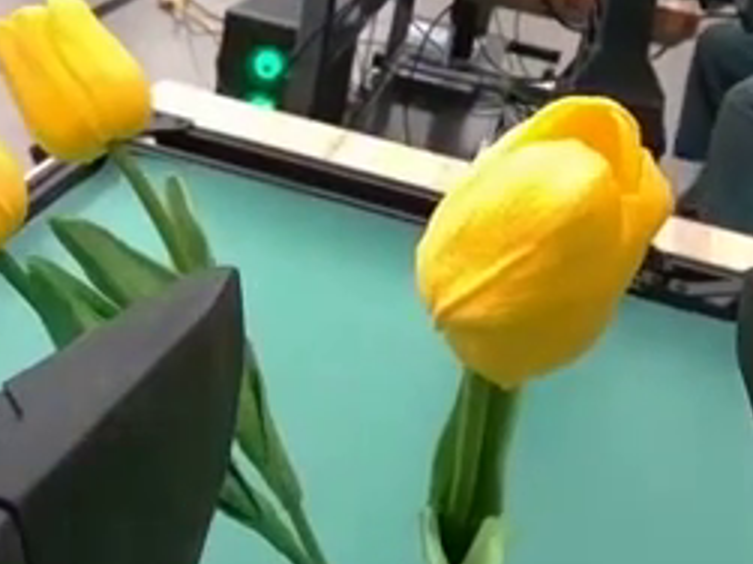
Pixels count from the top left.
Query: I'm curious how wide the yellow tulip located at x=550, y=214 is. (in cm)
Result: 4.1
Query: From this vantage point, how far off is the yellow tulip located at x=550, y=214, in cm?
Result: 13.9
